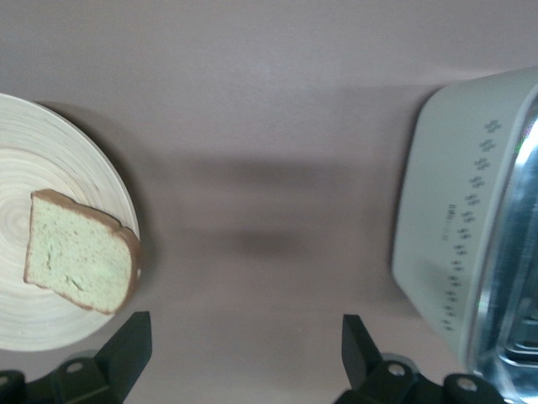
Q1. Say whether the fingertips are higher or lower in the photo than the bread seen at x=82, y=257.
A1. lower

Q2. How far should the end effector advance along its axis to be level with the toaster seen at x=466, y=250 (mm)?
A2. 75 millimetres

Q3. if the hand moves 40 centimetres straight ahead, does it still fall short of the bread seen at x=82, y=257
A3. no

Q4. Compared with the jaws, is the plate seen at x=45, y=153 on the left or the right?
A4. left

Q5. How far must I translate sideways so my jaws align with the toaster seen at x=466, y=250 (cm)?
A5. right: 15.5 centimetres

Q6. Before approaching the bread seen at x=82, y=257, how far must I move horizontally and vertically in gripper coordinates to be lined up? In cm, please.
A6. left: 19.9 centimetres, down: 2.3 centimetres

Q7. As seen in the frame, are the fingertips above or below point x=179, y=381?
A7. above

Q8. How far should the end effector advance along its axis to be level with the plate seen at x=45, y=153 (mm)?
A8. 212 millimetres

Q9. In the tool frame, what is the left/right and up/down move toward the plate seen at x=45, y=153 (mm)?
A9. left: 240 millimetres, up: 92 millimetres

